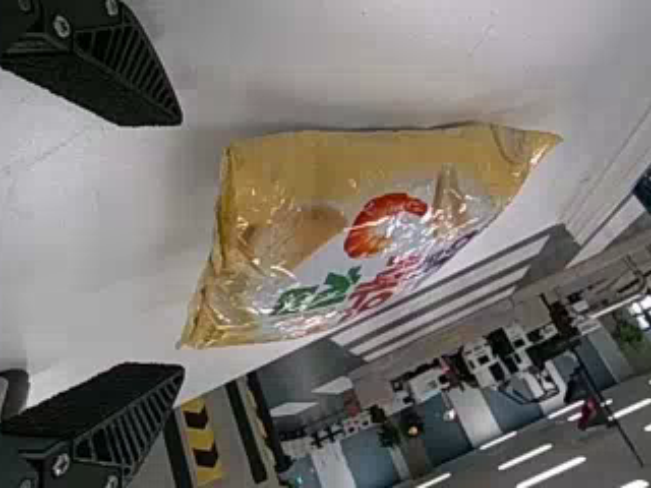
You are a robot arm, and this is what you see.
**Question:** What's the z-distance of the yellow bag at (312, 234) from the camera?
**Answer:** approximately 8.3in

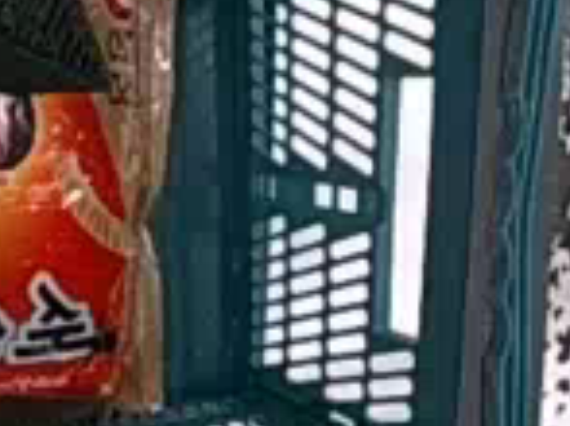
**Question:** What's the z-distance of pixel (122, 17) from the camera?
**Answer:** approximately 11.7in

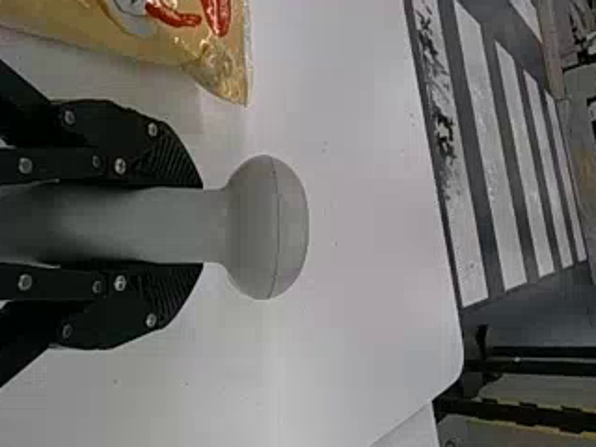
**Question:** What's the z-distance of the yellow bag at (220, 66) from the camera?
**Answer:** approximately 9.7in

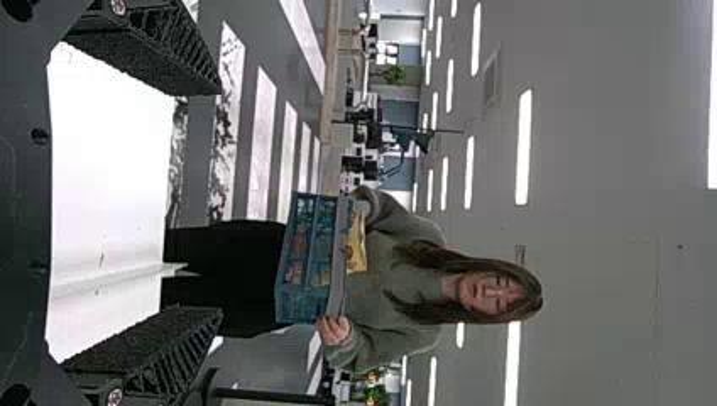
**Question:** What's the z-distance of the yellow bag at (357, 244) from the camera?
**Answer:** approximately 36.8in

